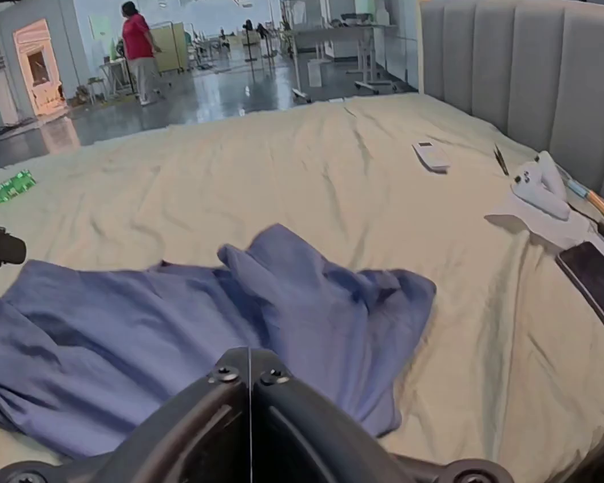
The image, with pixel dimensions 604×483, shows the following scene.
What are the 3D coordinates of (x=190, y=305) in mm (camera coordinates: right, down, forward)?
(-124, 75, 349)

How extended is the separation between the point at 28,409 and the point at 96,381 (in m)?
0.080

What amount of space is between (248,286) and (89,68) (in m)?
7.194

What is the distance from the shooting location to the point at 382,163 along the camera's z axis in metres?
0.632

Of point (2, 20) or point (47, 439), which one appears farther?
point (2, 20)

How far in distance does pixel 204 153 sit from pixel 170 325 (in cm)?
54.9

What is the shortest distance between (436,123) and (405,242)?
532 millimetres

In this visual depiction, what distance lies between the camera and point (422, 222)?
46.7 centimetres

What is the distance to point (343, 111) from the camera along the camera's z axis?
96.8 cm

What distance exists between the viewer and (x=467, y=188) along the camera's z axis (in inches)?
21.01

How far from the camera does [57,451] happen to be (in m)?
0.199

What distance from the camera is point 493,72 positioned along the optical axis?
2.253 ft

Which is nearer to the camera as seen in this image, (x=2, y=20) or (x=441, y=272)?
(x=441, y=272)

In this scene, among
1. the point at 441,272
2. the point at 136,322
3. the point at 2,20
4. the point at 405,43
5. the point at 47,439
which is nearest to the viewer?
the point at 47,439

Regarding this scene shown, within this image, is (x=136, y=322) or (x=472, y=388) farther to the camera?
(x=136, y=322)

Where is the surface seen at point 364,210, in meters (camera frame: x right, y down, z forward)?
(0.098, -0.047, 0.502)

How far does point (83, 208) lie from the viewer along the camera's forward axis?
57.6 centimetres

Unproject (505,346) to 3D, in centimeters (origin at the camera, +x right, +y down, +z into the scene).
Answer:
(20.3, 10.5, 27.6)

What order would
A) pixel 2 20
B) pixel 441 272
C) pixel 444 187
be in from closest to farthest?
pixel 441 272 → pixel 444 187 → pixel 2 20

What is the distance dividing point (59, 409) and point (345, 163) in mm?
614

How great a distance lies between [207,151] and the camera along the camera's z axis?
0.766 m

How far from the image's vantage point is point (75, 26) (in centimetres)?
443.0

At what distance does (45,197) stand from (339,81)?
3907mm
